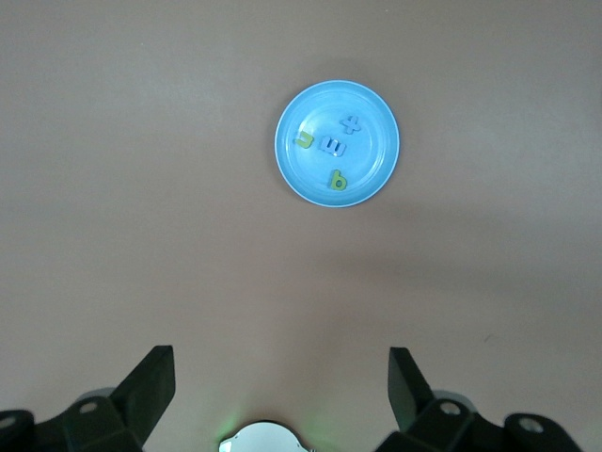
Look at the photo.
Q1. Can you estimate how wide the blue plate near column 372, row 165 actually is? Answer in cm. Tell me briefly.
A1. 20.0 cm wide.

